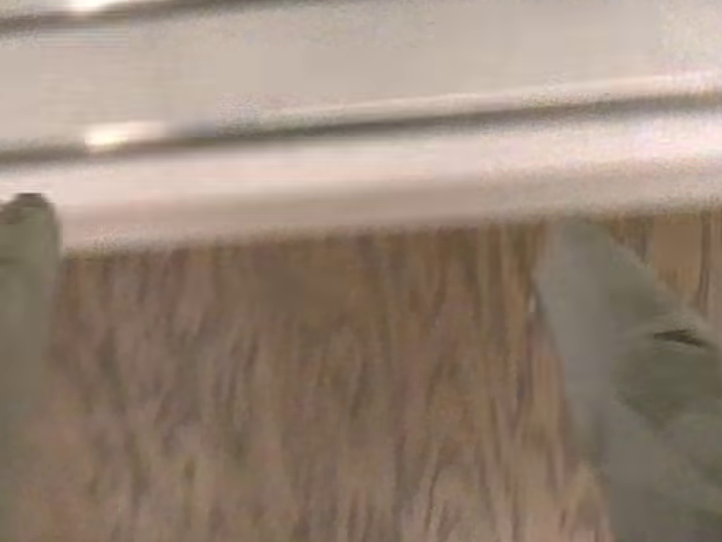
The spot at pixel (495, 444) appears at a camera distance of 36.8 centimeters.
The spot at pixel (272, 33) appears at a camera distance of 25.3 centimeters.
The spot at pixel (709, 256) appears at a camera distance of 35.3 centimeters.
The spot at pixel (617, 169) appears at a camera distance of 27.6 centimeters.
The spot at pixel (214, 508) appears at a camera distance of 36.7 centimeters.
